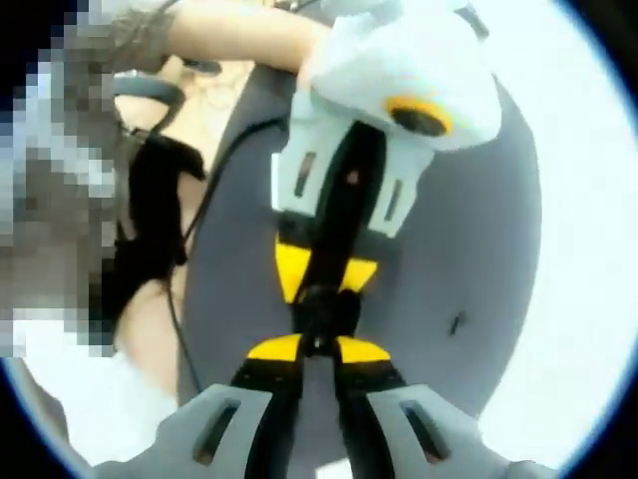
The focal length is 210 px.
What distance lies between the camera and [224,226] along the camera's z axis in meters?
0.144

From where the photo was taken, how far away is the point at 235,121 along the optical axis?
0.140m

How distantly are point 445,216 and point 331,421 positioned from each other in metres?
0.264

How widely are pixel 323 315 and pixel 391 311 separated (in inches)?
3.61

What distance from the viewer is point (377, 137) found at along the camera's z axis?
11.1cm

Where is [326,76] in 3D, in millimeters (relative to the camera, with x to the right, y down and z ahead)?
(2, -57, 57)

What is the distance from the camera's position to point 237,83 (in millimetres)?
804

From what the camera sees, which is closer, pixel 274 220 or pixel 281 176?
pixel 281 176

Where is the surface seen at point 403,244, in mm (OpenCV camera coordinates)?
(76, 4, 184)

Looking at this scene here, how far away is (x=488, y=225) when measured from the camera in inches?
8.88

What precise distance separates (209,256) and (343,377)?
124mm

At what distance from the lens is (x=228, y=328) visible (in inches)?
5.76

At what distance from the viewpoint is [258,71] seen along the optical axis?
0.461 feet

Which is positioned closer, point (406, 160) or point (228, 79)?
point (406, 160)

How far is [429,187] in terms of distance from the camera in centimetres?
19.0

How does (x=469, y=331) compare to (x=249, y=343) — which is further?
(x=469, y=331)

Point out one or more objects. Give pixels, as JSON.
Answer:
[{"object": "bare forearm", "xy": [234, 35]}]

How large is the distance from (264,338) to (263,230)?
88 millimetres
